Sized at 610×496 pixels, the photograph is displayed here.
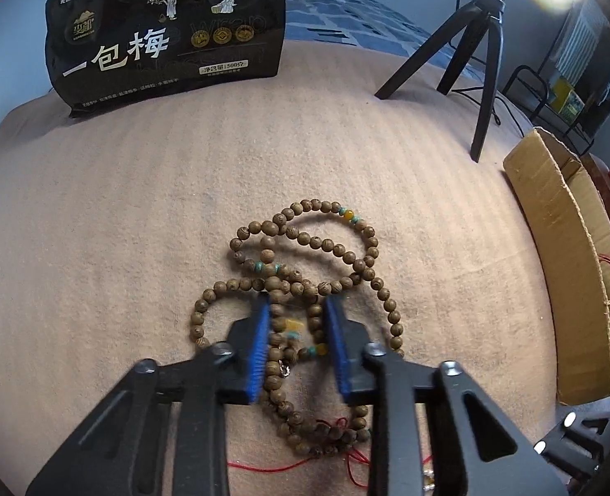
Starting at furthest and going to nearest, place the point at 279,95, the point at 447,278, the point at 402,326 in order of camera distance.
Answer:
the point at 279,95
the point at 447,278
the point at 402,326

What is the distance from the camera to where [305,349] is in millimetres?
110

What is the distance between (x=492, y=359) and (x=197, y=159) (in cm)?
23.7

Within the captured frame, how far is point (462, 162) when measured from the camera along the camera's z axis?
0.640 ft

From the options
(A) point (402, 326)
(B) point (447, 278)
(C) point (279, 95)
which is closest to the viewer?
(A) point (402, 326)

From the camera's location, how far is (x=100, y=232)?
0.12 metres

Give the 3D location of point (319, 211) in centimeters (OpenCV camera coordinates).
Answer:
(0.8, -2.1, 14.7)

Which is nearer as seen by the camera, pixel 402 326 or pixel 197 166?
pixel 402 326

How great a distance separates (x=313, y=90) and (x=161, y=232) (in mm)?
185

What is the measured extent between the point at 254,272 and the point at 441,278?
0.360ft

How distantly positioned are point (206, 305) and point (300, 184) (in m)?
0.09

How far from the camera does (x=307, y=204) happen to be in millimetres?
136

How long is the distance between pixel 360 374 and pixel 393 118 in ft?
0.72

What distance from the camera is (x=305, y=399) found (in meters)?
0.10

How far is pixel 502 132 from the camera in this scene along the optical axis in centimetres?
25.1

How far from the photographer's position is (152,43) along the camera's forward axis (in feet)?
0.45

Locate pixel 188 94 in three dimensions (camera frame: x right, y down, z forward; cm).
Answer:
(-10.8, -14.3, 18.7)

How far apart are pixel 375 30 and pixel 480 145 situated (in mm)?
456

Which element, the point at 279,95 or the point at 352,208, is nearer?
the point at 352,208

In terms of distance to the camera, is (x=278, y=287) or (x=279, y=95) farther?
(x=279, y=95)

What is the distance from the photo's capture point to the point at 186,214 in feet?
0.44

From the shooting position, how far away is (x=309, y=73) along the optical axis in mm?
224

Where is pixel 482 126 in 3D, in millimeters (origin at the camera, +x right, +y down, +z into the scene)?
(181, -119, 187)
